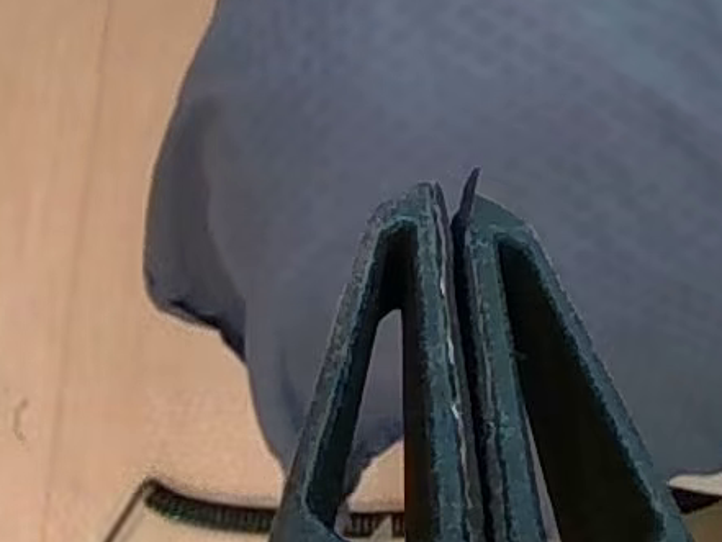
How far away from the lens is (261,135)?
0.40 m

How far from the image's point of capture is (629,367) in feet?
1.29

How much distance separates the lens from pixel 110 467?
1.09 m

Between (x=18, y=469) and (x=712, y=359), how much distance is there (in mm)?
881

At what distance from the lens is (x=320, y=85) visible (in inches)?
15.23

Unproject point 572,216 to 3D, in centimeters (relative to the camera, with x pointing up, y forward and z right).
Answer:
(1.9, 36.7, 7.2)

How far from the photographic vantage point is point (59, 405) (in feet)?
3.70

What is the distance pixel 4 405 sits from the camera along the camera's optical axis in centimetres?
113.9

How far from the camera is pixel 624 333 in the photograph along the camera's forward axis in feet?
1.26

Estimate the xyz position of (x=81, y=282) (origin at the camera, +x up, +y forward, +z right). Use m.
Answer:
(-0.013, 1.184, -0.312)

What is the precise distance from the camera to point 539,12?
0.36m

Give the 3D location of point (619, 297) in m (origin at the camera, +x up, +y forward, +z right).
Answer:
(-0.009, 0.376, 0.091)

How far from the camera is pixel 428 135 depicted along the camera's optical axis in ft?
1.22
